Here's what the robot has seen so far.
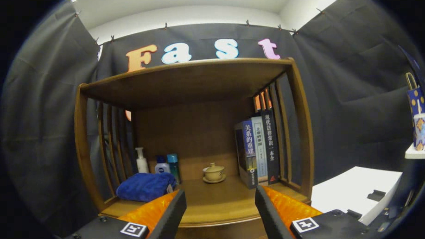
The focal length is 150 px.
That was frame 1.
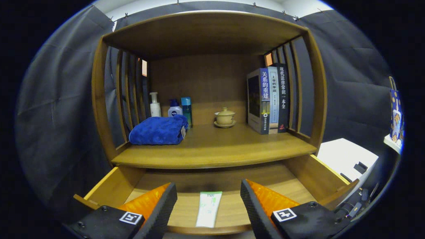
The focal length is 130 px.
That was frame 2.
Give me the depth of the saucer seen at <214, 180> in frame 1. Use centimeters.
60.1 cm.
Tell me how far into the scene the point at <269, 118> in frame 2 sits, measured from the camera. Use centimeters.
47.4 cm.
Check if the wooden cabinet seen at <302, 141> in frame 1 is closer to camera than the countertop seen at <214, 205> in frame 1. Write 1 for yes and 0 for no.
1
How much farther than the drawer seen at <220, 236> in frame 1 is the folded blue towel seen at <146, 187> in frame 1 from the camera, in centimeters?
17.4 cm.
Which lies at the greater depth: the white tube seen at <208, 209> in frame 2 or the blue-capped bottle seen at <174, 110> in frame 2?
The blue-capped bottle.
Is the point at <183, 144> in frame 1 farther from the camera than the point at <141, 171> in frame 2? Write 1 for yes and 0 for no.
1
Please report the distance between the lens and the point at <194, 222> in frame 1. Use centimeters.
29.5 cm.
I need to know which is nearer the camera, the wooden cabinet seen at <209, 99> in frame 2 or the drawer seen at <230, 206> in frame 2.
The drawer.
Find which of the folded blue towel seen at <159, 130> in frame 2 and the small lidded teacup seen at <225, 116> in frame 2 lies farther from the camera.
The small lidded teacup.
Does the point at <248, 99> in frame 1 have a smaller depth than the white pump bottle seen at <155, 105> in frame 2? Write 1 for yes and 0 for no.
0
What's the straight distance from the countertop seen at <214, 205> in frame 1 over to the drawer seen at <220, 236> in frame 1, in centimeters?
13.2 cm.
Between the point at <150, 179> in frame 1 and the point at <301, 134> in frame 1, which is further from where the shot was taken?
The point at <150, 179> in frame 1.
